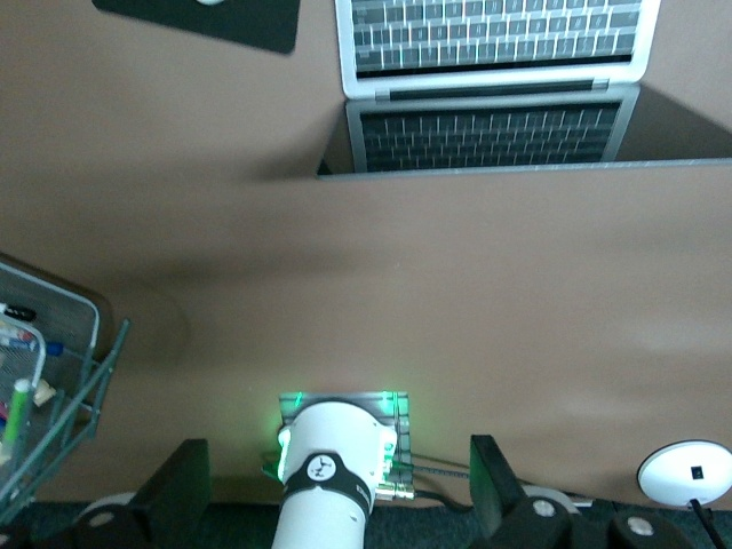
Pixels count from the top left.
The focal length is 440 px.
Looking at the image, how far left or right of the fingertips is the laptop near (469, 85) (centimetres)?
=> 11.2 cm right
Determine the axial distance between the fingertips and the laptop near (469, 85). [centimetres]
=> 31.0 cm
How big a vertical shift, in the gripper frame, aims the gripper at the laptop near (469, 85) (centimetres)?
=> 23.5 cm up
